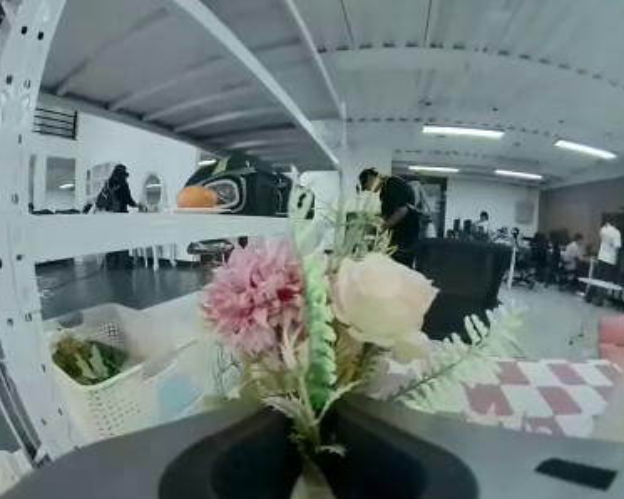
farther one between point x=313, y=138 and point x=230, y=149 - point x=230, y=149
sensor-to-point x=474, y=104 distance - 3.13 m
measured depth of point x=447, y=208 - 5.48 m
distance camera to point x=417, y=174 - 5.60 m
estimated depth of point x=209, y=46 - 0.45 m
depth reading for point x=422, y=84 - 2.88 m
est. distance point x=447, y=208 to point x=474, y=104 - 2.73 m
